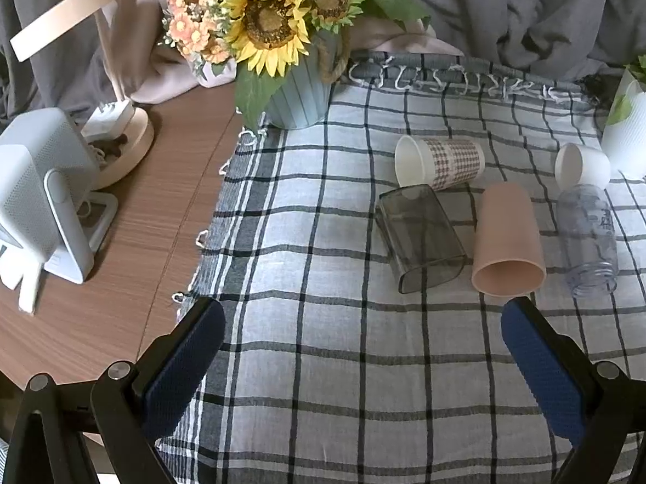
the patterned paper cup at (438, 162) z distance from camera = 36 cm.
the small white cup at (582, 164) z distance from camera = 36 cm.
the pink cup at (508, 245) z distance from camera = 29 cm.
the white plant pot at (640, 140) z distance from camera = 37 cm.
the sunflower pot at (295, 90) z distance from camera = 41 cm.
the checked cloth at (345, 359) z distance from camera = 28 cm.
